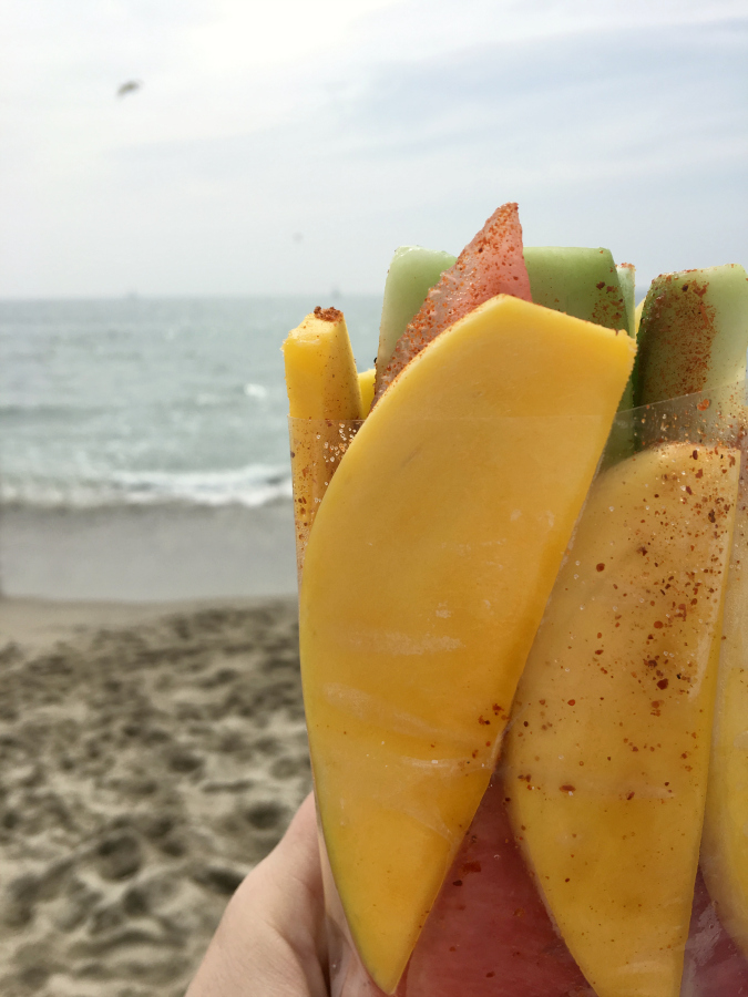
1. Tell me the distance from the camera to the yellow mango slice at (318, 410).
About 20.0 cm
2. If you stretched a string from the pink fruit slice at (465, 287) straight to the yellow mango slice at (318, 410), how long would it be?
About 3.6 cm
